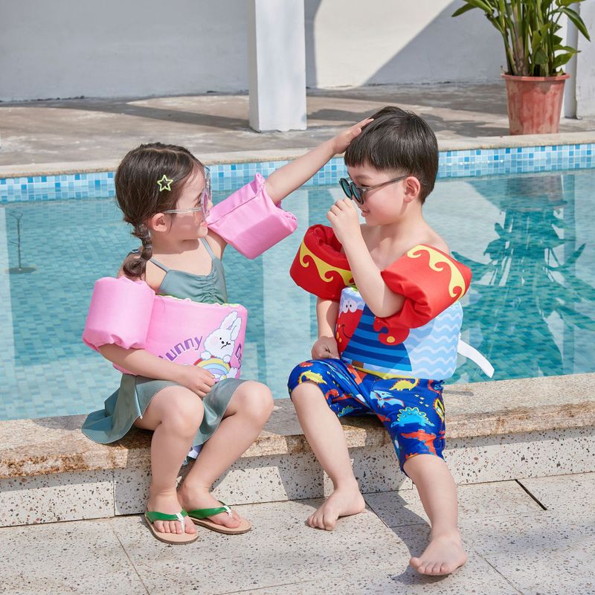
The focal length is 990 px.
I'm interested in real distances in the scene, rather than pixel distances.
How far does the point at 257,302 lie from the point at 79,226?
223 cm

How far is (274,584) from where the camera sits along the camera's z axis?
2508 mm

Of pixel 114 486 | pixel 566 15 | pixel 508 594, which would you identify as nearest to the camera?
pixel 508 594

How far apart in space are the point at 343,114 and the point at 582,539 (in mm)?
8917

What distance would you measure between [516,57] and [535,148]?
45.6 inches

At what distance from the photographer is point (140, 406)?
2785 mm

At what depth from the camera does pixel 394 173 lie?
2889mm

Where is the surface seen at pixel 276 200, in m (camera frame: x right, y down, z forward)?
(-0.07, -0.31, 3.15)

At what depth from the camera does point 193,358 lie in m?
2.91

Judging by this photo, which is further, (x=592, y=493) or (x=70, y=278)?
(x=70, y=278)

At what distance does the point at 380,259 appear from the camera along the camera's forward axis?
9.87ft

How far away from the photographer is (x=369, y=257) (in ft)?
9.20

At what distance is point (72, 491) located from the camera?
9.34 feet

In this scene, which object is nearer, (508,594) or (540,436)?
(508,594)

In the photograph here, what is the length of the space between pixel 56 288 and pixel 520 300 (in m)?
2.71

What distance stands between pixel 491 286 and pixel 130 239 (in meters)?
2.61

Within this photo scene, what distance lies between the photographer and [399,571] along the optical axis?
2559 millimetres

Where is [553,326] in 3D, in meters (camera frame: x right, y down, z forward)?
(1.33, 0.15, 5.12)

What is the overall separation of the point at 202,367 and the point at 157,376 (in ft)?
0.65

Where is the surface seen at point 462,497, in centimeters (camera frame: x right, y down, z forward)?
(50, 61, 298)

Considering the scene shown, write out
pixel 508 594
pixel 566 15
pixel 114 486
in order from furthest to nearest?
pixel 566 15 > pixel 114 486 > pixel 508 594

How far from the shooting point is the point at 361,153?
2.89 metres

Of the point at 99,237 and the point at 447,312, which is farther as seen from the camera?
the point at 99,237
